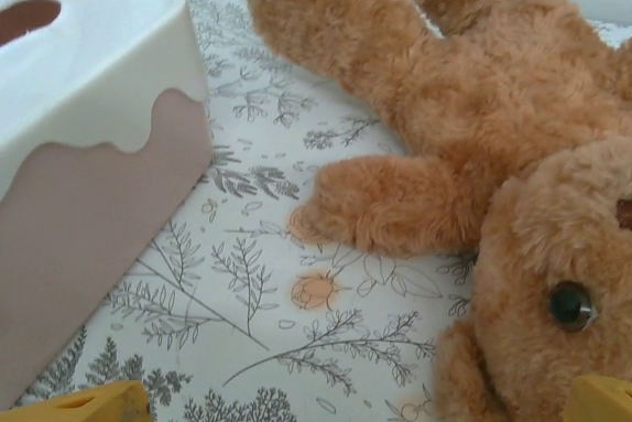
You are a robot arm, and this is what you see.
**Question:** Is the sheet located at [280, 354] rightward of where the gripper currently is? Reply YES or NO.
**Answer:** NO

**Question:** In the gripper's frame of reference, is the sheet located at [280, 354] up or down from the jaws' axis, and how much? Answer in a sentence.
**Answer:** Move the gripper 1.9 inches down.

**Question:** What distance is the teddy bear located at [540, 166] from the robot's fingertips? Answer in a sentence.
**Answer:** That's about 4.0 inches.

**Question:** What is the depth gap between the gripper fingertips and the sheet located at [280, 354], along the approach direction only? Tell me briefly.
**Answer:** Close to 2.9 inches.

